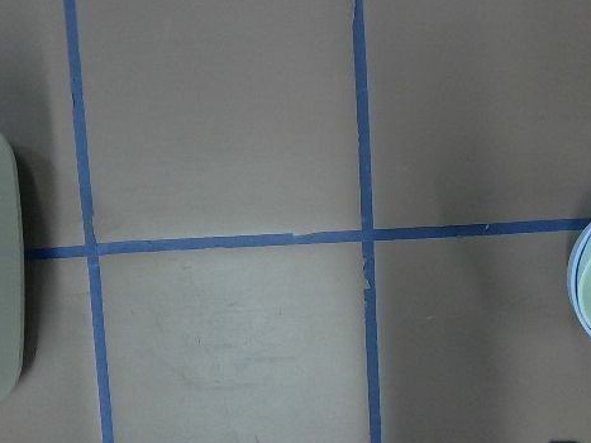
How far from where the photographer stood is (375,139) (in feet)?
1.60

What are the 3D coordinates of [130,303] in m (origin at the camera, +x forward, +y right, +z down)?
(0.511, -0.142, 0.071)

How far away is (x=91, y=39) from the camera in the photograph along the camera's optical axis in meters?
0.50

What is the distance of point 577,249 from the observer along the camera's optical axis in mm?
438

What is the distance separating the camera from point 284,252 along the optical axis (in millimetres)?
499

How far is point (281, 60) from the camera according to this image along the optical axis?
0.49 meters

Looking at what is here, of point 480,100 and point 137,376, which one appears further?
point 137,376

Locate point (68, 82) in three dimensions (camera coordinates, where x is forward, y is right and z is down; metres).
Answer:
(0.504, -0.189, -0.116)

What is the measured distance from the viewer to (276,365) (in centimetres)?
50.5

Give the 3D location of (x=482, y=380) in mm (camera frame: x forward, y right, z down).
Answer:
(493, 161, 136)

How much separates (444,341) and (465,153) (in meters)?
0.16

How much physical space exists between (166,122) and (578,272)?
350 millimetres

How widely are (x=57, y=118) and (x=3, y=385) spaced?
22.4cm

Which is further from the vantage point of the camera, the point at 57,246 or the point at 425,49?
the point at 57,246

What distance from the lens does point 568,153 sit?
47.8 centimetres

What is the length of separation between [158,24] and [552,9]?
1.050 ft

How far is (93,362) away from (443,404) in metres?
0.31

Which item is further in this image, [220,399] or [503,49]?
[220,399]

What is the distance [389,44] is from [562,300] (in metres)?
0.26

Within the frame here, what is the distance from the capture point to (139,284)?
20.08 inches

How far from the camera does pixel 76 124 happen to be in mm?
506
